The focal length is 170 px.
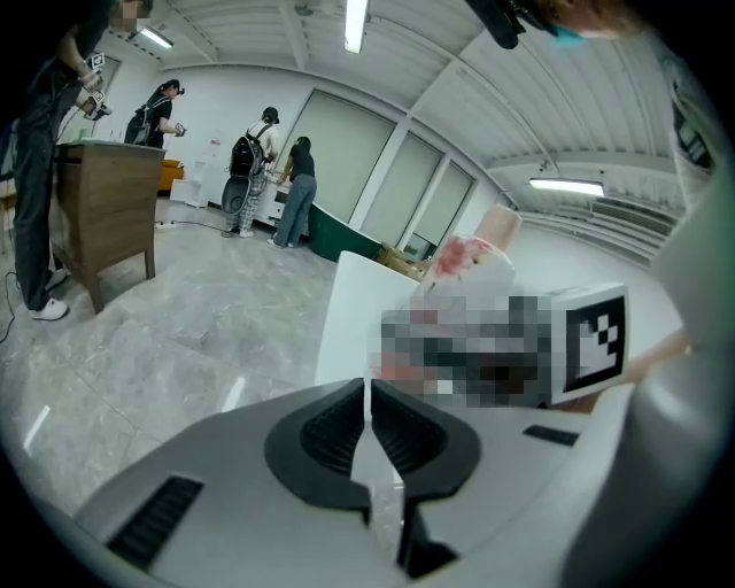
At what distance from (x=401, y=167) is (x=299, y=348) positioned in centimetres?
338.9

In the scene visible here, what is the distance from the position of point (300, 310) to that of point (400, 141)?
328.3 centimetres

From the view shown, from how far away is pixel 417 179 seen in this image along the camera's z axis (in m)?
2.896

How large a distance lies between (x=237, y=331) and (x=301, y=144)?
2378 mm

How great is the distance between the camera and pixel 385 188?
2.926 metres

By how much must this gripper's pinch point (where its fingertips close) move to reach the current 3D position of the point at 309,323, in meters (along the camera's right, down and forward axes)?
(-0.416, 0.152, 1.059)

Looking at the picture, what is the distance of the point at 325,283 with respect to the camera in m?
1.855

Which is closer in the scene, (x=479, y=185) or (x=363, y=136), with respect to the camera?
(x=363, y=136)

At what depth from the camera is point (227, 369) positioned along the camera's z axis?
0.622 metres

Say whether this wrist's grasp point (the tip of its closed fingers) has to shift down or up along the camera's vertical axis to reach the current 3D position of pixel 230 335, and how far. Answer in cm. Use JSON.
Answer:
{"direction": "down", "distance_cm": 16.9}

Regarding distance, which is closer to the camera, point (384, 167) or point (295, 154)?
point (295, 154)

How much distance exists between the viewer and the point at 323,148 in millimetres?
2495

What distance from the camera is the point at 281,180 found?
2.100 metres

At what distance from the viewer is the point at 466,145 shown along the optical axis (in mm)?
2372

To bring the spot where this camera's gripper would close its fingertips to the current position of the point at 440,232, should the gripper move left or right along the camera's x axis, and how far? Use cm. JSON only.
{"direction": "right", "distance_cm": 152.5}

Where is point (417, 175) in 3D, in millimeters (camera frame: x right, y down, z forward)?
(935, -2256, 2857)

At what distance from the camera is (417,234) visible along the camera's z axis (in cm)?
338.8

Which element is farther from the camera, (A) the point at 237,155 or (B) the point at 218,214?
(B) the point at 218,214

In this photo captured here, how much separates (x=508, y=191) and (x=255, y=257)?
4.688 metres

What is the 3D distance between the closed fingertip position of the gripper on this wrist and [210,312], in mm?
1158

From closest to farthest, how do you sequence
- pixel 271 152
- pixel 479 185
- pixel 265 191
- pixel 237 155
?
pixel 237 155, pixel 271 152, pixel 265 191, pixel 479 185

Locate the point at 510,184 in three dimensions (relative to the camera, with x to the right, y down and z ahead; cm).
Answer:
(292.7, -226.0, 262.4)

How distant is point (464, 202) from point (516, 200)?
129.5cm

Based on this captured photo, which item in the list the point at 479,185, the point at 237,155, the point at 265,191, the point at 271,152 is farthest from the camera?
the point at 479,185

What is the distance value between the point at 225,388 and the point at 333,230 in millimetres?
2264

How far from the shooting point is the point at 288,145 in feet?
7.802

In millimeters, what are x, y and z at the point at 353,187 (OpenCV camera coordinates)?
(-271, -1941, 2879)
